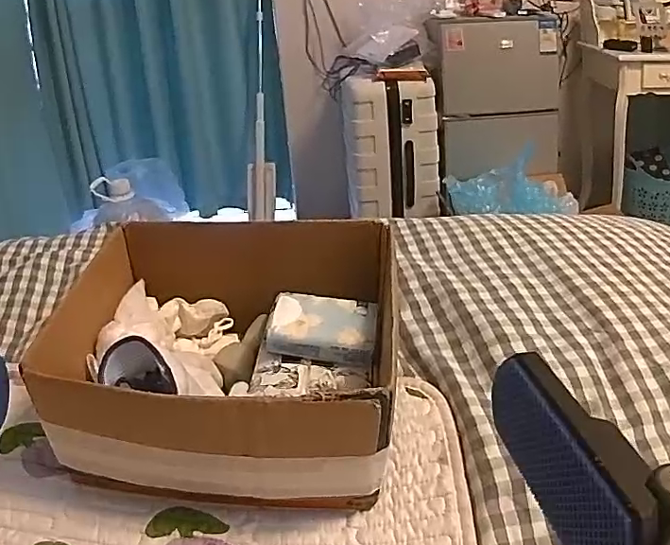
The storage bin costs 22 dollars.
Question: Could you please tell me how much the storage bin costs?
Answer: The storage bin costs 22 dollars.

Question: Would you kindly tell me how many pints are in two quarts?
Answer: There are four pints in two quarts.

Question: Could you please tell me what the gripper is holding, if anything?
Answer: Nothing that can be seen

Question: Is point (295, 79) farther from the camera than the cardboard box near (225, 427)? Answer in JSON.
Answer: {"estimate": true}

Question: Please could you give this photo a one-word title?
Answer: Bedroom

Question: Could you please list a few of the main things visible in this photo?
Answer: Box, bed, suitcase, fridge, curtains

